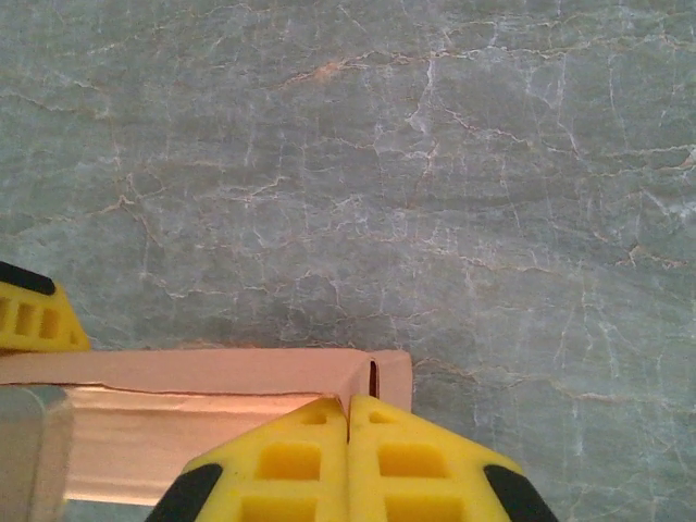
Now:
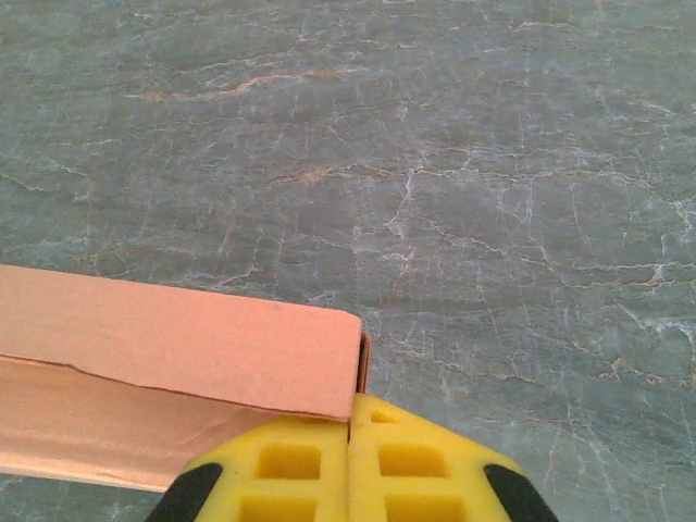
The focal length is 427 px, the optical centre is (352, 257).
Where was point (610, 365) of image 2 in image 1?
[628, 253]
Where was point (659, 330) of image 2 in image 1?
[683, 215]
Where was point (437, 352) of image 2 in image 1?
[461, 249]
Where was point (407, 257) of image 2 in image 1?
[430, 154]
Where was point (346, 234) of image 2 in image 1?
[368, 134]
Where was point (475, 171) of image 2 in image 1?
[503, 49]
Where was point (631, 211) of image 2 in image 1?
[675, 84]
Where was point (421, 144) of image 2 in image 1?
[443, 19]
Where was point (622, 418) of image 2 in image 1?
[633, 301]
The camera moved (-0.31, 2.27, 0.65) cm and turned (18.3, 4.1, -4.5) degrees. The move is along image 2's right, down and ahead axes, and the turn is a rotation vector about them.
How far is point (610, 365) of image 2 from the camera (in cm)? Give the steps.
Match in image 1: (628, 253)
Lens distortion: small
Corrected for the turn = (628, 253) rotated by (-18.3, -4.1, 4.5) degrees = (595, 412)
Shift in y = 412 - 365 = 47 px
Pixels from centre = 412 - 257 = 155 px
Depth = (focal length * move down - pixels from centre * move ahead) / shift = (427 * 2.27 - 155 * 0.65) / 47 = (969.29 - 100.75) / 47 = 868.54 / 47 = 18.5 cm
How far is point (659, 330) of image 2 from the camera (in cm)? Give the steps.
Match in image 1: (683, 215)
Lens distortion: small
Corrected for the turn = (683, 215) rotated by (-18.3, -4.1, 4.5) degrees = (642, 376)
Shift in y = 376 - 330 = 46 px
Pixels from centre = 376 - 257 = 119 px
Depth = (focal length * move down - pixels from centre * move ahead) / shift = (427 * 2.27 - 119 * 0.65) / 46 = (969.29 - 77.35) / 46 = 891.94 / 46 = 19.4 cm
